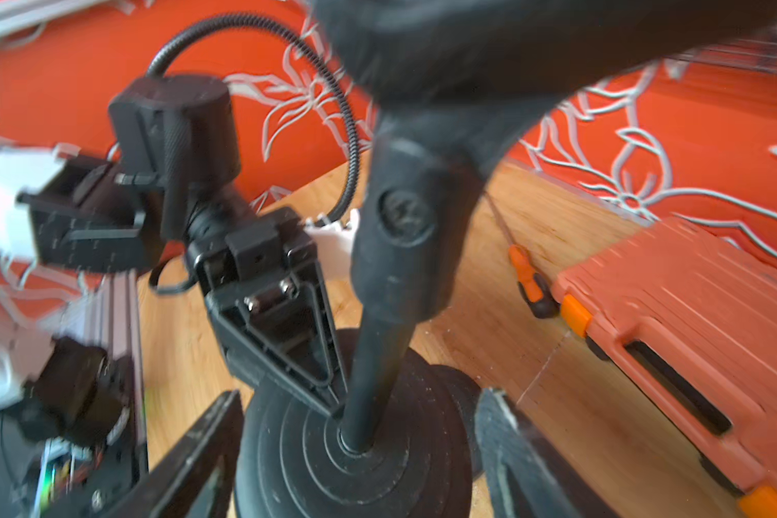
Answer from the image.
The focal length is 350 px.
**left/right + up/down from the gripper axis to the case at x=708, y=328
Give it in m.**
right 0.337 m; down 0.158 m

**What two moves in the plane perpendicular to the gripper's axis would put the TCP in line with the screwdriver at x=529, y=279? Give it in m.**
right 0.215 m; down 0.187 m

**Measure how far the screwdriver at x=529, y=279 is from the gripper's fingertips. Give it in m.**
0.418 m

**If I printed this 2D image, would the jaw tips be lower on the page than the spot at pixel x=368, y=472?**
no

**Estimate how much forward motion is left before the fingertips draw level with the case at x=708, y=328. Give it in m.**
0.195 m

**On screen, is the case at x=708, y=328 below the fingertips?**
no

